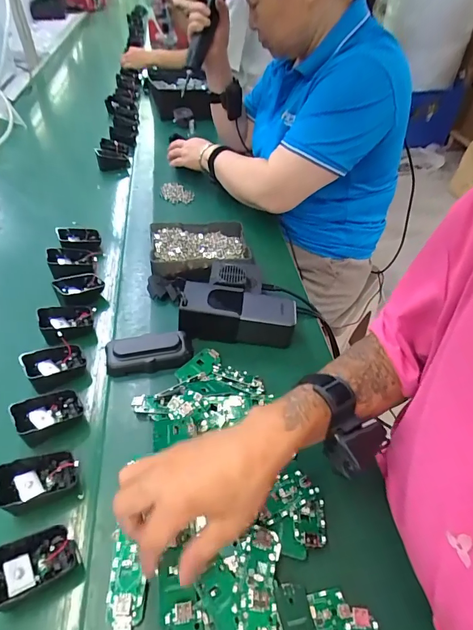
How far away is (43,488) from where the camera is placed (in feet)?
1.23

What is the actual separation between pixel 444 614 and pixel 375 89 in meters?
0.69

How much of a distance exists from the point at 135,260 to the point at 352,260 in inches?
18.11

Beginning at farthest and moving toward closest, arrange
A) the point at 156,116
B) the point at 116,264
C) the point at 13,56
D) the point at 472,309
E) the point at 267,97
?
the point at 13,56 → the point at 156,116 → the point at 267,97 → the point at 116,264 → the point at 472,309

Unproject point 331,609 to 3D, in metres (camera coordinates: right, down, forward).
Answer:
(0.080, 0.249, 0.318)

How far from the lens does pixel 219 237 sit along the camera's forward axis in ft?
2.17

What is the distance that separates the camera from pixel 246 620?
29.9 cm

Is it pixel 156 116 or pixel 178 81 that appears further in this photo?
pixel 178 81

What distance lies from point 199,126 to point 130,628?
1.26 metres

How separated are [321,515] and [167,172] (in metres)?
0.76

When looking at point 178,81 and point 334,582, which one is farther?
point 178,81

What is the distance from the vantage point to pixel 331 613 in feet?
1.04

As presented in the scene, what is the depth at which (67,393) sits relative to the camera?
1.447 feet

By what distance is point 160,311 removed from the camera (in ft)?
1.85

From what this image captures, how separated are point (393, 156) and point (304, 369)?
482 mm

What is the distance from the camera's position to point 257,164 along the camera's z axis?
2.405 feet

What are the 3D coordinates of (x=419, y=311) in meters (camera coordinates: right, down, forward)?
(0.168, -0.003, 0.346)

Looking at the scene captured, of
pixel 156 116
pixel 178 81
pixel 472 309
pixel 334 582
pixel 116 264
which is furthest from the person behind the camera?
pixel 178 81

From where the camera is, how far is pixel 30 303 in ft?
3.06

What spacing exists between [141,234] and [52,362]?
12.15 inches

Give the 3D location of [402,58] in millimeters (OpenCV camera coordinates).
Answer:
(274, -424, 622)

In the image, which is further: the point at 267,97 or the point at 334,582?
the point at 267,97
